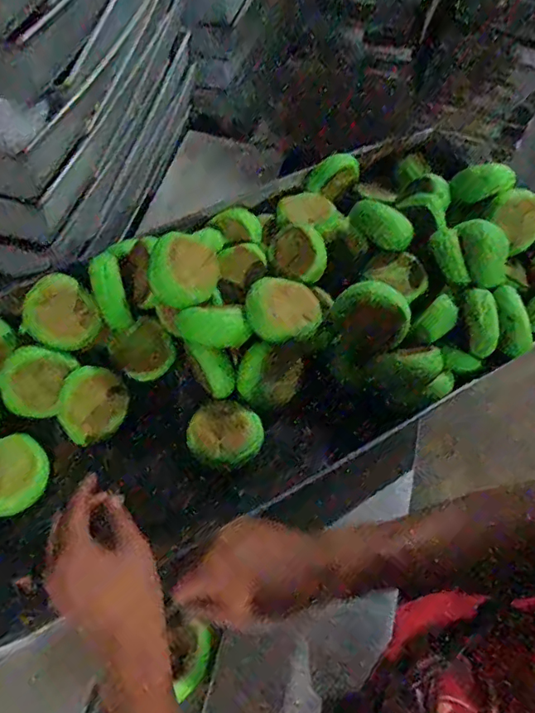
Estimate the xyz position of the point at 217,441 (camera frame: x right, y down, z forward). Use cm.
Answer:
(-5.7, 9.6, 57.5)

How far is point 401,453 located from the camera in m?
0.574

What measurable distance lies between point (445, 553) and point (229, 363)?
29.8 cm

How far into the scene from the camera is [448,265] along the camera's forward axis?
0.601 m

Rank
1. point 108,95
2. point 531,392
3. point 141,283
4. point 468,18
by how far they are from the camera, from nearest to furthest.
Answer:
point 468,18 → point 531,392 → point 141,283 → point 108,95

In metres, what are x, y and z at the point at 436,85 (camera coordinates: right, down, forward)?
(0.199, -0.318, 0.597)

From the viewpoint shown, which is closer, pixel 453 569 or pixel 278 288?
pixel 453 569

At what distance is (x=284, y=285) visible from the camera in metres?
0.597

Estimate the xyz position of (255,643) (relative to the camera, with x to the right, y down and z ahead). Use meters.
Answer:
(-0.012, 0.288, 0.512)

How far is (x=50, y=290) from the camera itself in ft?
1.905

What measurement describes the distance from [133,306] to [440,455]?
38.9 cm

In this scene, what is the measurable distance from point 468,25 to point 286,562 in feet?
1.867

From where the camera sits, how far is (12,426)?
564 millimetres

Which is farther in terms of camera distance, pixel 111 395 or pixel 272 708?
pixel 111 395

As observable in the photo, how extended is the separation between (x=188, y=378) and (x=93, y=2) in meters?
0.503

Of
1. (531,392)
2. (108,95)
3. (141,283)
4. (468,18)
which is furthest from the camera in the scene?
(108,95)

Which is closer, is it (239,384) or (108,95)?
(239,384)

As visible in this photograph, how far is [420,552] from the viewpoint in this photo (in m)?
0.518

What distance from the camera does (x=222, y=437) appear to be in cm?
57.7

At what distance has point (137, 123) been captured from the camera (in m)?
0.733

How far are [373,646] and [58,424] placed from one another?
405 mm

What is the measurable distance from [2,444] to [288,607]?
349mm

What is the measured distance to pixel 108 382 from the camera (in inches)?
23.16
